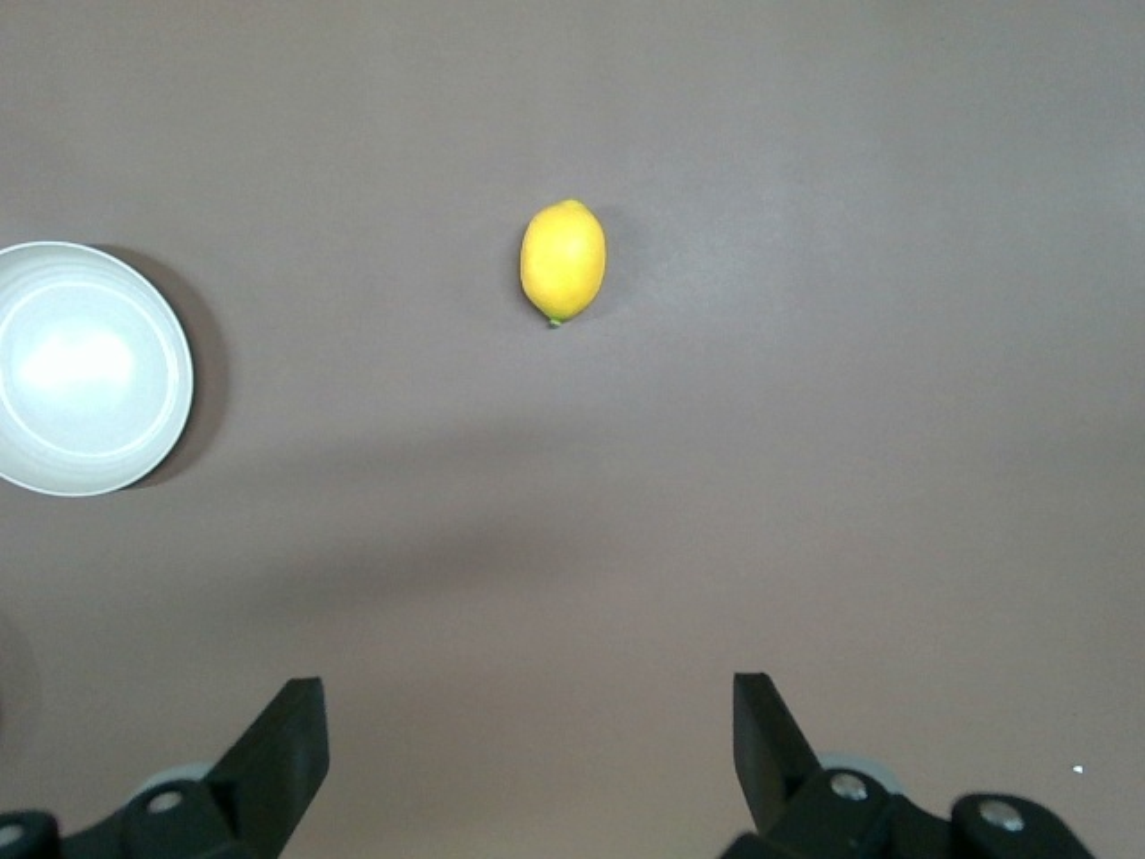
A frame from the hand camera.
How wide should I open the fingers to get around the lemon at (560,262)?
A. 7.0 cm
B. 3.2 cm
A
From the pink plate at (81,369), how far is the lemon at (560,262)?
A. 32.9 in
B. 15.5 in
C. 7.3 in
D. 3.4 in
B
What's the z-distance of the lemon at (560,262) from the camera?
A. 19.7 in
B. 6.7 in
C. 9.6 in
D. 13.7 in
A
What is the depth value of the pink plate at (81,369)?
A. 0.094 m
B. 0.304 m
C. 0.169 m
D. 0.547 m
D
